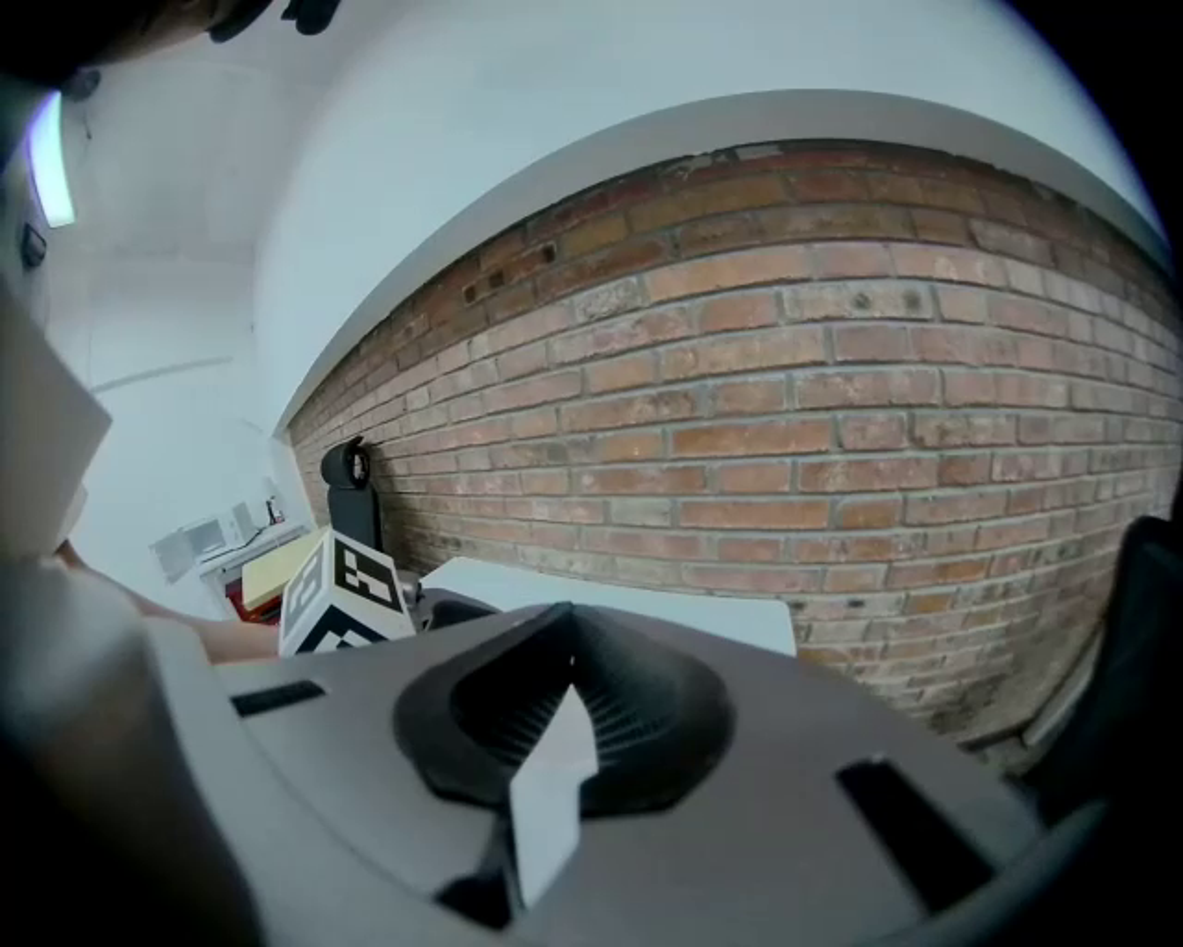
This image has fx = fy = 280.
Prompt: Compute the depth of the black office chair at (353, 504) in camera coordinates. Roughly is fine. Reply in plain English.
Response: Depth: 721mm.

